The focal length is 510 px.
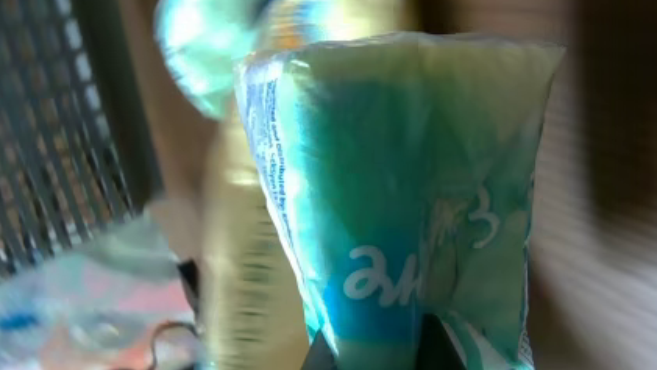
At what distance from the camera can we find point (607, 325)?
0.405ft

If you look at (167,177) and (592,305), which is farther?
(167,177)

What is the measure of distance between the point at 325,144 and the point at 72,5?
0.558 metres

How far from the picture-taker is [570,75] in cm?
11.1

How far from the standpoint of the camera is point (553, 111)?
0.387ft

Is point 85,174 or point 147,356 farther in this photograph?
point 147,356

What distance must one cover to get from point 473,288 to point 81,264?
3.452 ft

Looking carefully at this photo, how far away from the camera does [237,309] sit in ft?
0.486

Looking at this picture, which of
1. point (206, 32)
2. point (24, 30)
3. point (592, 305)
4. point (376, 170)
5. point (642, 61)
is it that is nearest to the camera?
point (376, 170)

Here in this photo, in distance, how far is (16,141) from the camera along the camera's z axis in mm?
552

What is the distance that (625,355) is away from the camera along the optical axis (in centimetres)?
12.1

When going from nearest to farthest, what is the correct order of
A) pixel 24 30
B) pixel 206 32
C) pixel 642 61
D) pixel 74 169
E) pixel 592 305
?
pixel 642 61 < pixel 592 305 < pixel 206 32 < pixel 24 30 < pixel 74 169

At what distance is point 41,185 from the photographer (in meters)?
0.587

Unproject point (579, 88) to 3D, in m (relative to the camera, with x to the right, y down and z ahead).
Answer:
(0.057, -0.022, 0.110)

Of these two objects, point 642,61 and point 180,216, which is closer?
point 642,61

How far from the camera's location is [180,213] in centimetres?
64.0

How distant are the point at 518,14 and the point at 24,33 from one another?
53.8 centimetres

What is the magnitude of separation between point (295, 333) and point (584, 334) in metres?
0.080

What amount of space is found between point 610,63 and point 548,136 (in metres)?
0.024

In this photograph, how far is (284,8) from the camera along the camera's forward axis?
5.92 inches

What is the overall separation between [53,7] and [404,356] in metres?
0.568

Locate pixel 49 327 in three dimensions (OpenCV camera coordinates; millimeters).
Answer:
(-543, 277, 1028)

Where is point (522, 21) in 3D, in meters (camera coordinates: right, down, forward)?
(0.047, -0.039, 0.118)
